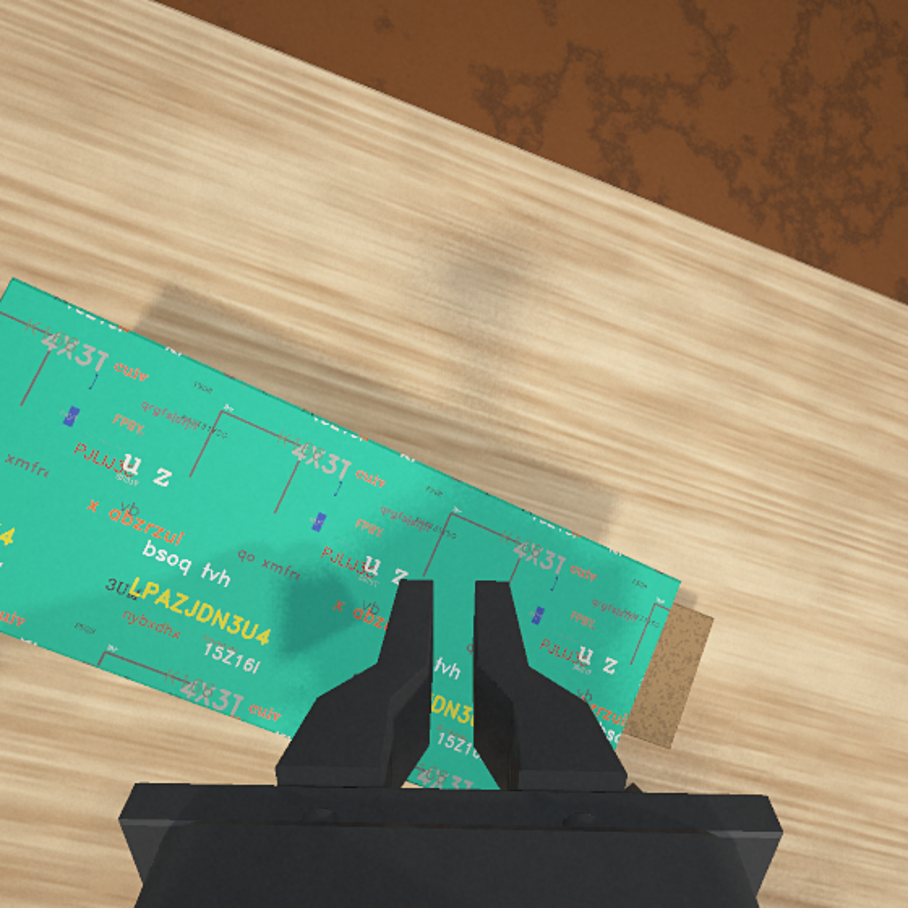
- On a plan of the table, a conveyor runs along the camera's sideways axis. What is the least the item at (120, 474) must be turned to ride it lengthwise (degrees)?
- 24°
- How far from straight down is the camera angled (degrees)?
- 11°
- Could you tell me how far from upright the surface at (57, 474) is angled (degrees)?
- 90°
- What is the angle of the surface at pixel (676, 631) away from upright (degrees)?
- 90°
